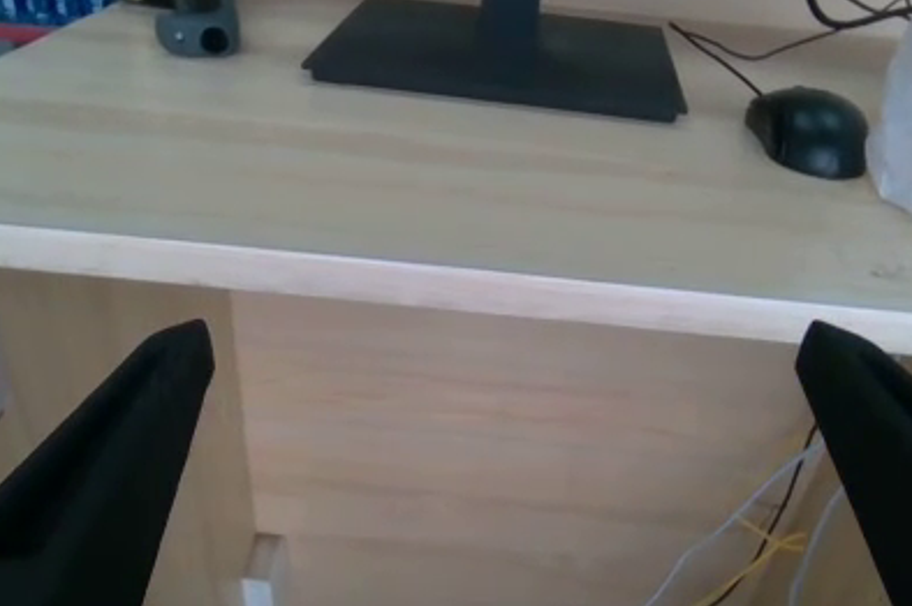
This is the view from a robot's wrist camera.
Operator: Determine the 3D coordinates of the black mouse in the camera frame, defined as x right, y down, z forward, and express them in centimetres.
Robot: (18.8, -12.8, 38.5)
